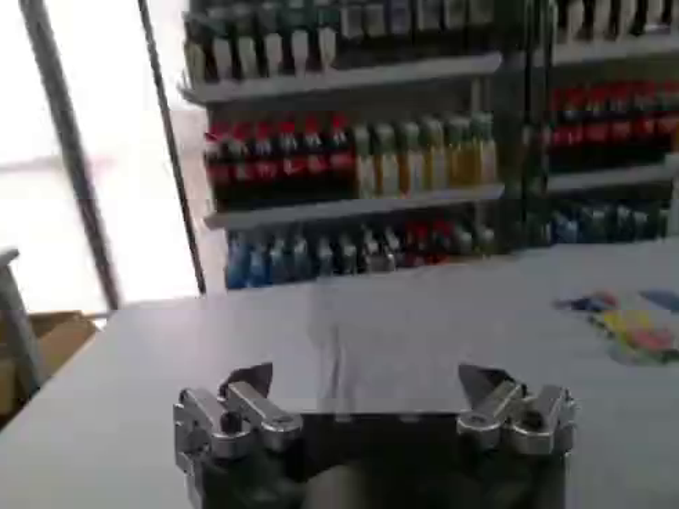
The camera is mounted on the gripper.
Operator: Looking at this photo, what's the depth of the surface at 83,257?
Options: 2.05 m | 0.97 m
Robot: 2.05 m
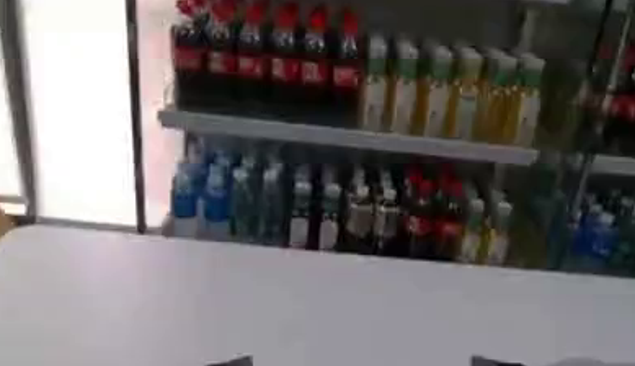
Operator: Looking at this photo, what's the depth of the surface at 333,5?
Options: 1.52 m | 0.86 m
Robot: 1.52 m
